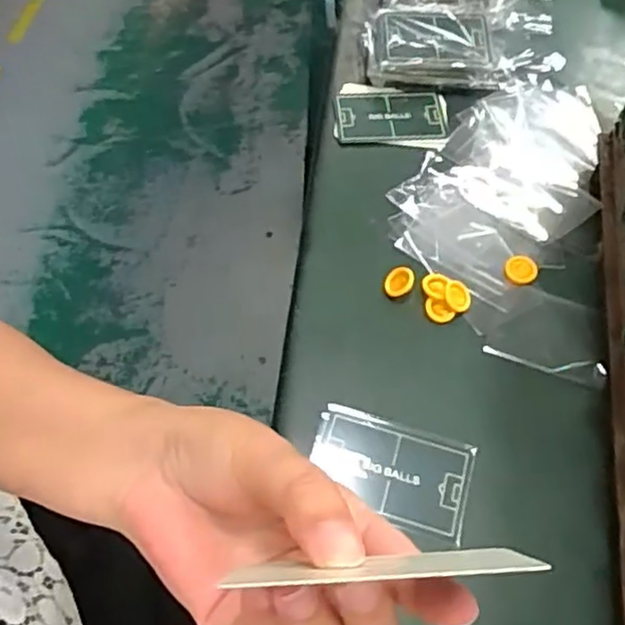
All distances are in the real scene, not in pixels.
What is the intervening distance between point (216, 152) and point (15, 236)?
47.0 centimetres

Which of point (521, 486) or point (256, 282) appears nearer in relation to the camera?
point (521, 486)

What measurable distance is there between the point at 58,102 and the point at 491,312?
4.984 ft

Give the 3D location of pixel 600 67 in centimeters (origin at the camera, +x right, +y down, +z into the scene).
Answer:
(24.6, -20.9, 57.0)

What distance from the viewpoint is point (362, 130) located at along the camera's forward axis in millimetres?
515

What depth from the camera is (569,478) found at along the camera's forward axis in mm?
374

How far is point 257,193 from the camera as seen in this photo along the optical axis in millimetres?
1462

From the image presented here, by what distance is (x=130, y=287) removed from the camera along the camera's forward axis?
4.337ft

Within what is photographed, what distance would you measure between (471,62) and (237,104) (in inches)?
46.29

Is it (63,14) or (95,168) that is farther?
(63,14)

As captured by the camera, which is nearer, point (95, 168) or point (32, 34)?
point (95, 168)

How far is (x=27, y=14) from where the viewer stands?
1.791 meters

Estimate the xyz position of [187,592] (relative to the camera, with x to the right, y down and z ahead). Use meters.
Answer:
(-0.045, 0.102, 0.243)

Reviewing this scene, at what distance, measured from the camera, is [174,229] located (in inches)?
55.62

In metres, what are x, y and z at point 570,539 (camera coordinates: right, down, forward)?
(0.137, 0.121, 0.355)

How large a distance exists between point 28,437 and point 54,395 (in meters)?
0.023

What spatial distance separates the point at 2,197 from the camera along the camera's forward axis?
1.451 meters

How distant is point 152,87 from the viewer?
1.652 meters

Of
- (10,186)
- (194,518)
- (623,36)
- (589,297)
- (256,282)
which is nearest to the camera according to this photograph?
(194,518)

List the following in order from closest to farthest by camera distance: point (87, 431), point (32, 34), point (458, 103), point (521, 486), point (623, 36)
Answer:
point (87, 431) < point (521, 486) < point (458, 103) < point (623, 36) < point (32, 34)

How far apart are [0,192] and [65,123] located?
245mm

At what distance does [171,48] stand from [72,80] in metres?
0.264

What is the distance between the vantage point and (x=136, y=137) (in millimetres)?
1546
